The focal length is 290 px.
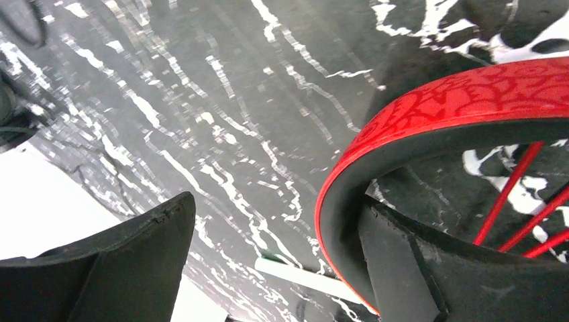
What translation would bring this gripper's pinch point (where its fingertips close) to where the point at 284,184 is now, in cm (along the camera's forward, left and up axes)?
(6.3, -0.6, 0.3)

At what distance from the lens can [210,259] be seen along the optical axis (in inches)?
16.38

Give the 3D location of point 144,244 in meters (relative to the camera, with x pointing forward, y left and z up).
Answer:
(0.092, 0.043, -0.026)

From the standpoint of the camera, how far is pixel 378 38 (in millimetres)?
117

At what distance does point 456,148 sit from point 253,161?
0.483ft

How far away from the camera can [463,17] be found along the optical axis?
0.099 m

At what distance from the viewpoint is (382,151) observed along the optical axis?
93 millimetres

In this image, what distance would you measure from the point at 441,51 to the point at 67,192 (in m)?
0.621

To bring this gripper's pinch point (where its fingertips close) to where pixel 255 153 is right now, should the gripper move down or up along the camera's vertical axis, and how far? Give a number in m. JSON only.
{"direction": "up", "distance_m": 0.025}

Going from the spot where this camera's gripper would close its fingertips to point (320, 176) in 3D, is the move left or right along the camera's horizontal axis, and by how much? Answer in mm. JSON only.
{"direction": "right", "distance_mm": 29}

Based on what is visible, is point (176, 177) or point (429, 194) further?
point (176, 177)

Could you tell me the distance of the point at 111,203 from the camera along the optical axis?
485 mm

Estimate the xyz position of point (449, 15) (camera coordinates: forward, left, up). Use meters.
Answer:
(0.100, -0.060, 0.052)

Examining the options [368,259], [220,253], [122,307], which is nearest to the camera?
[122,307]

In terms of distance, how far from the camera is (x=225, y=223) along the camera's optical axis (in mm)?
308

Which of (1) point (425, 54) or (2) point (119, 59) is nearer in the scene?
(1) point (425, 54)

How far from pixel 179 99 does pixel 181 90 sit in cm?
1.0

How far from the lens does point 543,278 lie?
1.78 inches

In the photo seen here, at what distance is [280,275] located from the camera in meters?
0.301

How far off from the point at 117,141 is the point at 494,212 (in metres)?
0.327

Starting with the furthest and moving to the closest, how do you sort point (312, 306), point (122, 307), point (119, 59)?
1. point (312, 306)
2. point (119, 59)
3. point (122, 307)

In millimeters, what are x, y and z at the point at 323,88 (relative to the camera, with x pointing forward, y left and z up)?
(145, -22, 37)

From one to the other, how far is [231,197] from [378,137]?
19.2cm

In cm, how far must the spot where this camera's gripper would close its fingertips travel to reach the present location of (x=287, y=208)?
8.4

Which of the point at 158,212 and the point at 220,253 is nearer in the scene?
the point at 158,212

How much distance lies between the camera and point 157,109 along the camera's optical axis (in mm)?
230

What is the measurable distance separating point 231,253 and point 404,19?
320 millimetres
